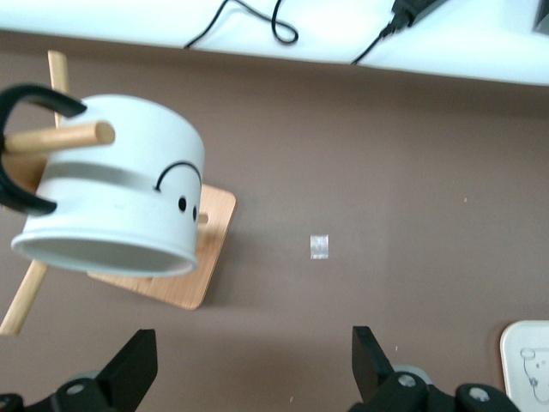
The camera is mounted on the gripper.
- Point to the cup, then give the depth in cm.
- <111, 198>, 16 cm
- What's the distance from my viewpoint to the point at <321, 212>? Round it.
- 46 cm
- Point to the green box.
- No green box in view, so I can't say.
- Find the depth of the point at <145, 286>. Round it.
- 43 cm
